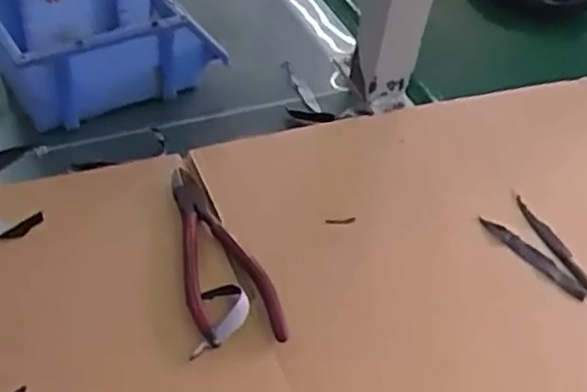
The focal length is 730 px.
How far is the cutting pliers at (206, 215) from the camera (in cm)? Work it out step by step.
Edge pixels: (177, 168), (284, 342)
Physical size parallel to the image plane ≈ 14.0 cm
Apparent size = √((284 − 177)² + (342 − 168)²) = 204 px
Distance = focal length × physical size / apparent size = 730 × 14.0 / 204 = 50.1 cm
